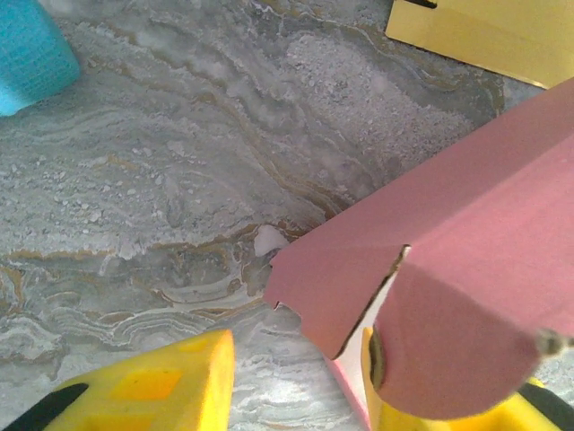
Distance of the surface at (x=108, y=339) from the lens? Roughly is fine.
19 centimeters
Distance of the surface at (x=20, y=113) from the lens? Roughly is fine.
18 centimeters
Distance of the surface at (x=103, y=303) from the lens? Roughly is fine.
19 centimeters
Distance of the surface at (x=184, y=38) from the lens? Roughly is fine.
20 centimeters
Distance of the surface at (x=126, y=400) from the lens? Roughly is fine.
6 centimeters
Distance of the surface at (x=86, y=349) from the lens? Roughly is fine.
19 centimeters
